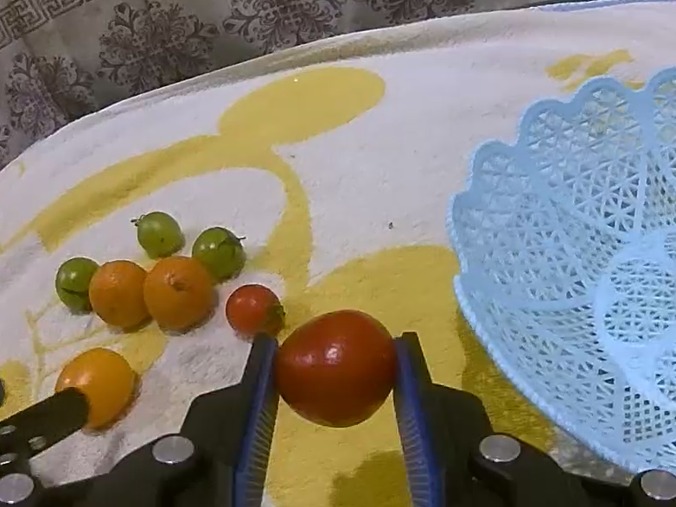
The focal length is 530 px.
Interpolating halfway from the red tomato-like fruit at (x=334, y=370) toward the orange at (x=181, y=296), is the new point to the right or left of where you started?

Left

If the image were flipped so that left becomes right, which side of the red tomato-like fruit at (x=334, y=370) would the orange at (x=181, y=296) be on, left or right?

Right

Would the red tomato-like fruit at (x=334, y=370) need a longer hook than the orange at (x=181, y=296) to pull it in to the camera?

No

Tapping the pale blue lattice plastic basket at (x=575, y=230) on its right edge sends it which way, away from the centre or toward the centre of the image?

Toward the centre

